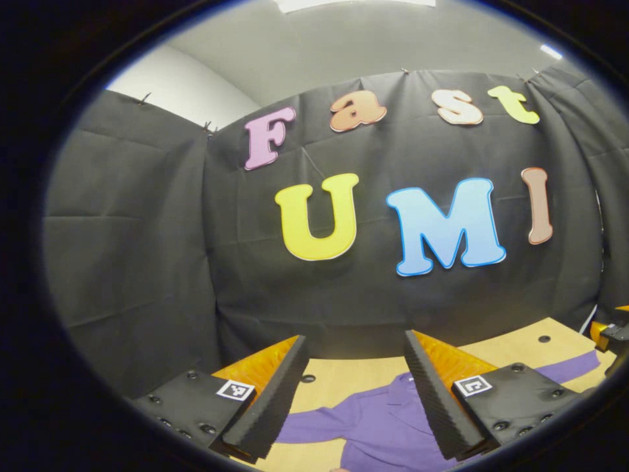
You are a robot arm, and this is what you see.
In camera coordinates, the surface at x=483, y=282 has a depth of 53 centimeters.
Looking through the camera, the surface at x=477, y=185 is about 53 centimeters away.
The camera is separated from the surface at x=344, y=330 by 70 centimeters.
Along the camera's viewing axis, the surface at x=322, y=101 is 76 centimeters out.
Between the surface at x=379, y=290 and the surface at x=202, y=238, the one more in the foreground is the surface at x=379, y=290.
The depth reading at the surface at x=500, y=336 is 48 centimeters.
